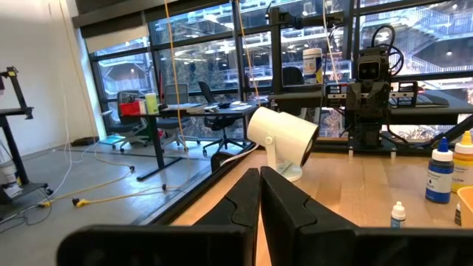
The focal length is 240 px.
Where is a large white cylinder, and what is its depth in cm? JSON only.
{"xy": [293, 131], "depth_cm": 53.7}
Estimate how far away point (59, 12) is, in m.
4.014
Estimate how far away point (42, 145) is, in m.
4.032
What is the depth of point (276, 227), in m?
0.077
